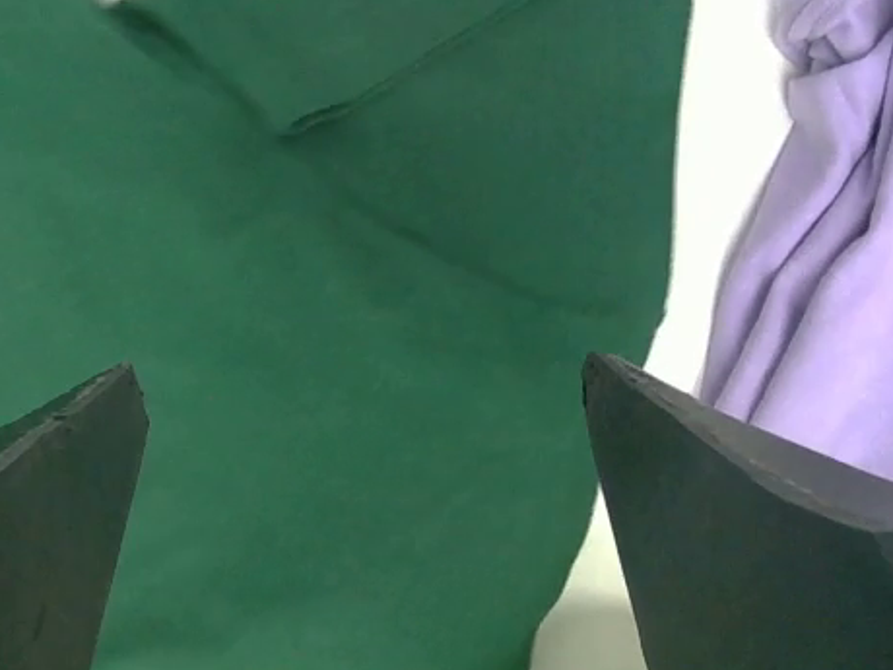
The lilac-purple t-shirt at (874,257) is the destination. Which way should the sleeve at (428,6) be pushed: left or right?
right
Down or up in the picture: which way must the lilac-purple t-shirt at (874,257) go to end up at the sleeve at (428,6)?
up
